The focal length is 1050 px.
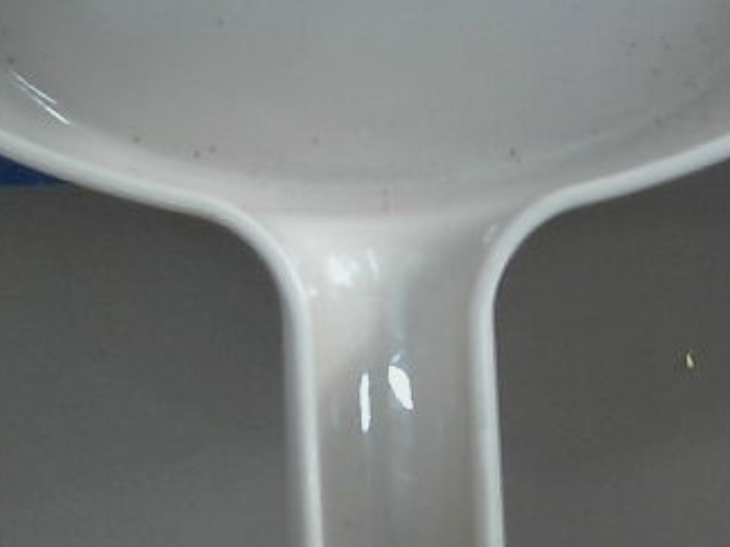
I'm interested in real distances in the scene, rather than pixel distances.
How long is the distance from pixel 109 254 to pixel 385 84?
0.267 feet

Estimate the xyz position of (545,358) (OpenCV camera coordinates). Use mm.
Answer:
(43, 20, 250)

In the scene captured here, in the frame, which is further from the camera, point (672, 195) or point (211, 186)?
point (672, 195)

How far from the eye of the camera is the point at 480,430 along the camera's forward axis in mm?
138

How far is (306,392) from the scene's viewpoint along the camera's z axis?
13.7 centimetres

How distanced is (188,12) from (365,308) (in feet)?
0.306

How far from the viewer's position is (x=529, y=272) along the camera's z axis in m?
0.248

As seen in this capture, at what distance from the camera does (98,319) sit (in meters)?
0.250

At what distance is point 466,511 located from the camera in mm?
136

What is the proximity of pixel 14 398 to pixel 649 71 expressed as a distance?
0.162 m

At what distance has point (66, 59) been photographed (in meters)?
0.203

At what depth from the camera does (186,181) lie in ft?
0.552

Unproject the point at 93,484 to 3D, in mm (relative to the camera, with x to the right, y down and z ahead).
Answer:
(-67, 52, 254)

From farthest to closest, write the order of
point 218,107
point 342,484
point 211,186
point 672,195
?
1. point 672,195
2. point 218,107
3. point 211,186
4. point 342,484

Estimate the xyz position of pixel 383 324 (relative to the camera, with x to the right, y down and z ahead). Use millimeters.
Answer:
(2, 7, 142)

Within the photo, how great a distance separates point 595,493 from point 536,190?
125 mm

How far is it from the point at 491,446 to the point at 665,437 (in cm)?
12.8

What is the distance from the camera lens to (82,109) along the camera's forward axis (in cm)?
20.3

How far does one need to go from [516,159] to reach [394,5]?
0.129ft

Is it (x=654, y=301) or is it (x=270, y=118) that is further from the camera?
(x=654, y=301)

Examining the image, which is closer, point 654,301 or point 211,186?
point 211,186

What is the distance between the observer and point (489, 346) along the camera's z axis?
5.55 inches

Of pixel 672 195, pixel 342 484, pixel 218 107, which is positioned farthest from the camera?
pixel 672 195
